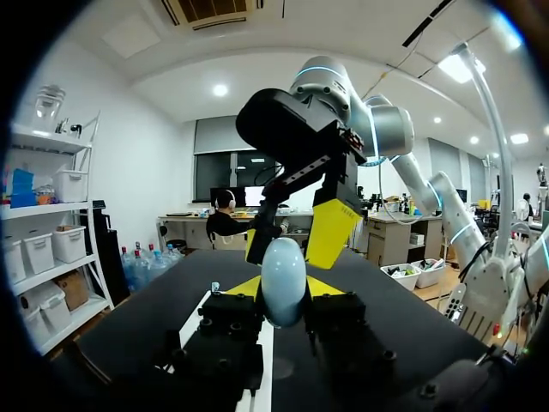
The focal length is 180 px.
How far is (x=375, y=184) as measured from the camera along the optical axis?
2933 millimetres

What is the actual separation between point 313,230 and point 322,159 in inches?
2.90

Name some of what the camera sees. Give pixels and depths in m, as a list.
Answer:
- case [282, 281]: 0.087 m

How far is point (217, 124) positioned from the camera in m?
2.99

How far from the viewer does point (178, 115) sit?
8.144 ft

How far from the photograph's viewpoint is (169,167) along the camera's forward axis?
8.464 ft

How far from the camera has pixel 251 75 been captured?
1.72 m

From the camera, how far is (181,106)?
2205mm

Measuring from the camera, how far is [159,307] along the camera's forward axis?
10.96 inches

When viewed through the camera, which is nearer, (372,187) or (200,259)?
(200,259)

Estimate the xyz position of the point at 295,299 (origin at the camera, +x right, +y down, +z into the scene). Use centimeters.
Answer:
(0.7, 4.7, 8.7)

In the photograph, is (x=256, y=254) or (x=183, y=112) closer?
(x=256, y=254)

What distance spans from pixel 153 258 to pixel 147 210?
1.01m

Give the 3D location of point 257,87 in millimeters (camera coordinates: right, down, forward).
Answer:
(-337, -1634, 2019)

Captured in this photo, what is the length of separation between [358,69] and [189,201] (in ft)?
10.94

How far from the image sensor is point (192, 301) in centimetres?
33.0

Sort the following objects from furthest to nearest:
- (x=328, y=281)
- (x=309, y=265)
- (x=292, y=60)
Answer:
1. (x=292, y=60)
2. (x=309, y=265)
3. (x=328, y=281)

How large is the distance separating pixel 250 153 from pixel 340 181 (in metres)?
3.23
